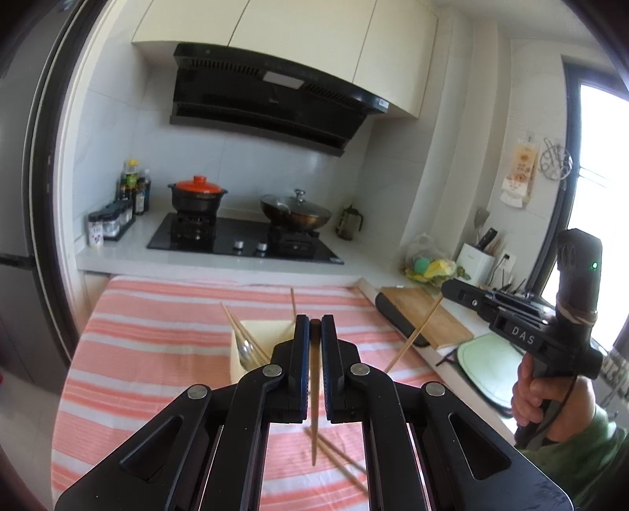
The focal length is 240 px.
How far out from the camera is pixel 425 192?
976mm

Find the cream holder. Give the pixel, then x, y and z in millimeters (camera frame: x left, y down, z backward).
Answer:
(260,339), at (97, 149, -435)

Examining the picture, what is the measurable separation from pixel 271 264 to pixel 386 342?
450 mm

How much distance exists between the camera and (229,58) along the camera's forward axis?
23.01 inches

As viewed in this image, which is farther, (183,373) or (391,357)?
(391,357)

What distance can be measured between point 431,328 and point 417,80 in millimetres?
1070

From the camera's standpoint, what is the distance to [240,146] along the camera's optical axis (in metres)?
1.066

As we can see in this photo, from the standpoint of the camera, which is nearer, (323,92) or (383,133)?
(323,92)

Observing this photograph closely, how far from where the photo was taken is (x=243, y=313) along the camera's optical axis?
0.619 meters

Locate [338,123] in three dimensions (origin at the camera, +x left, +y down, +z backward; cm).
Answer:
(-12.6, -65.4, -102.5)

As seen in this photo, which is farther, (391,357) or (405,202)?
(405,202)

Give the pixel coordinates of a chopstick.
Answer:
(315,425)

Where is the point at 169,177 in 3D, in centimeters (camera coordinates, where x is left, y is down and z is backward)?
(69.8, -40.2, -99.1)

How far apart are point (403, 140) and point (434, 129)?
0.643 feet

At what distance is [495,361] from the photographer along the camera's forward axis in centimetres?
53.4

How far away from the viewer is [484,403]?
1.283 feet

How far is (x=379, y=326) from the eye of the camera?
72.7cm

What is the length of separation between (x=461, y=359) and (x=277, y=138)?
1.139 m

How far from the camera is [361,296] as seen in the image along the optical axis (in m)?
0.886
